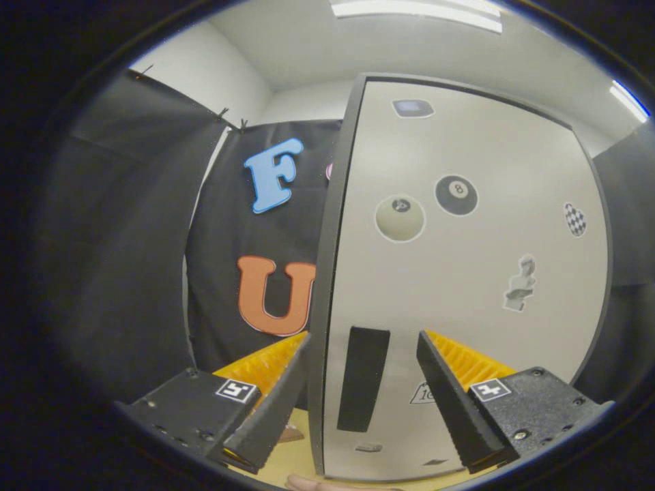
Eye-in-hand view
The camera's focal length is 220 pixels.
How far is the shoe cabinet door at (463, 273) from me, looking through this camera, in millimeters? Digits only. 172
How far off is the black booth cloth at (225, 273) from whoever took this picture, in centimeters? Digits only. 91.0
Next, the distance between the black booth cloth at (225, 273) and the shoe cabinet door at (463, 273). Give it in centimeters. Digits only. 95.1
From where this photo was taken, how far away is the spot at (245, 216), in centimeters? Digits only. 94.8
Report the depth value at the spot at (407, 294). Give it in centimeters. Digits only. 18.0
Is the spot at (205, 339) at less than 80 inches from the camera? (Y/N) Y
